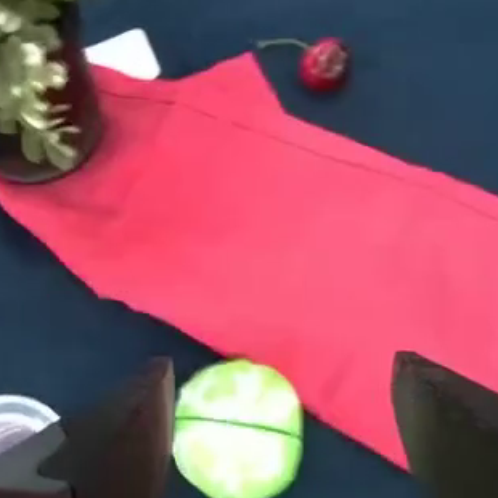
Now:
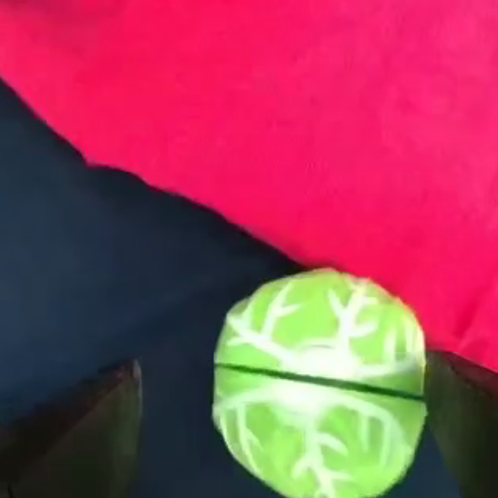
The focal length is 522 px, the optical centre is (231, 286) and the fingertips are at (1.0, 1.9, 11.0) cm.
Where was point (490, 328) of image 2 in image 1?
[346, 396]
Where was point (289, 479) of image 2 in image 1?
[216, 488]
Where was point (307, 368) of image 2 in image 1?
[224, 416]
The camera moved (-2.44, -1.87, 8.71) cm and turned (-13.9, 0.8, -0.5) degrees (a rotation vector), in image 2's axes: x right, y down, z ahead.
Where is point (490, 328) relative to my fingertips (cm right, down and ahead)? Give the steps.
Match in image 1: (346, 396)
Lens distortion: small
Corrected for the turn = (346, 396) rotated by (13.9, -0.8, 0.5) degrees = (336, 269)
Shift in x = 336 − 490 = -154 px
Pixels from centre = 336 − 231 = 105 px
Depth = (focal length × move right − pixels from centre × move ahead) / shift = (522 × (-2.44) − 105 × 8.71) / (-154) = (-1273.68 − 914.55) / (-154) = -2188.23 / (-154) = 14.2 cm
Right of the camera = (x − centre x) × depth / focal length = (490 − 231) × 14.2 / 522 = 7.0 cm
Down from the camera = (y − centre y) × depth / focal length = (328 − 286) × 14.2 / 522 = 1.1 cm
From the fingertips = (right, down, depth) − fingertips = (7.0, 1.1, 14.2) − (1.0, 1.9, 11.0) = (6.0, -0.8, 3.2) cm
Is that point where the fingertips would close? no
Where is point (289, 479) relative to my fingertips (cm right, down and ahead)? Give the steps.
Match in image 1: (216, 488)
Lens distortion: small
Corrected for the turn = (216, 488) rotated by (13.9, -0.8, 0.5) degrees = (209, 352)
Shift in y = 352 − 479 = -127 px
Pixels from centre = 352 − 286 = 66 px
Depth = (focal length × move down − pixels from centre × move ahead) / shift = (522 × (-1.87) − 66 × 8.71) / (-127) = (-976.14 − 574.86) / (-127) = -1551 / (-127) = 12.2 cm
Right of the camera = (x − centre x) × depth / focal length = (289 − 231) × 12.2 / 522 = 1.4 cm
Down from the camera = (y − centre y) × depth / focal length = (479 − 286) × 12.2 / 522 = 4.5 cm
From the fingertips = (right, down, depth) − fingertips = (1.4, 4.5, 12.2) − (1.0, 1.9, 11.0) = (0.4, 2.6, 1.2) cm
Is that point where the fingertips would close? no
